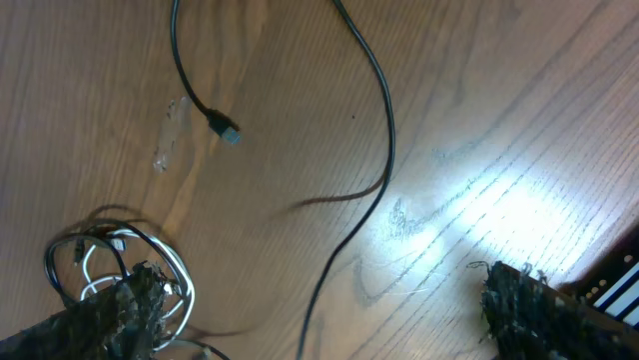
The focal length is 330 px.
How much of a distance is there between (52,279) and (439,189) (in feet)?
1.482

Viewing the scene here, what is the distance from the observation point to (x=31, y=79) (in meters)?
0.310

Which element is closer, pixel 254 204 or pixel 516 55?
pixel 516 55

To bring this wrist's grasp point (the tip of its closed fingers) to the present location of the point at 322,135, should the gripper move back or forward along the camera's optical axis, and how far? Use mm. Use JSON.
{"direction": "forward", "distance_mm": 202}

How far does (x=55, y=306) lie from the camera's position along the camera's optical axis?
1.327 ft

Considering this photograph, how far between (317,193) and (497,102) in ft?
0.581

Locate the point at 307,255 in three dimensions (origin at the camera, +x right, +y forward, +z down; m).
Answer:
(-0.010, 0.339, 0.080)

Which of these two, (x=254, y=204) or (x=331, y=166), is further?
(x=254, y=204)

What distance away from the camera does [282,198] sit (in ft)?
1.055

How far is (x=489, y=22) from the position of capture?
9.97 inches

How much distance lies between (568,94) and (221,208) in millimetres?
328

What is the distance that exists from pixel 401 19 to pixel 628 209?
26.4 centimetres

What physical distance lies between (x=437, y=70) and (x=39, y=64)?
36.6cm

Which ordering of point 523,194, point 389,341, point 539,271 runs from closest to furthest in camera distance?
1. point 523,194
2. point 539,271
3. point 389,341

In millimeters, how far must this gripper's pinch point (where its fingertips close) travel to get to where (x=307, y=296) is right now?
278

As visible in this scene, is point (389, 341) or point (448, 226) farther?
point (389, 341)

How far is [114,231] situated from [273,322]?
0.205 m

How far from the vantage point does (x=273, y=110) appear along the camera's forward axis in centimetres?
29.5

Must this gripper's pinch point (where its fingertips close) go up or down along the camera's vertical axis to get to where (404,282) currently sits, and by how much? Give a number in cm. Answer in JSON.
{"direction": "down", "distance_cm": 7.3}

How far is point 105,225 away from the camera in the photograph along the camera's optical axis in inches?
14.00

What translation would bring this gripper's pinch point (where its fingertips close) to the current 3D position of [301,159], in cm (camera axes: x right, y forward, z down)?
(-1.4, 21.2, -5.3)

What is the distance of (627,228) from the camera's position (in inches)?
11.58

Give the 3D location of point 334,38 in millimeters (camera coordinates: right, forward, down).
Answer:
(15, 269, -117)

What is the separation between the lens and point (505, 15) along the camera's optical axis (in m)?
0.250

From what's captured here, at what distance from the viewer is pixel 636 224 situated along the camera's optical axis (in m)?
0.292

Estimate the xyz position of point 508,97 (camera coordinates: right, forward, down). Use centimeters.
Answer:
(16.1, 26.9, -6.8)

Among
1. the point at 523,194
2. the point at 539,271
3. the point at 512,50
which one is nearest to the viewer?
the point at 512,50
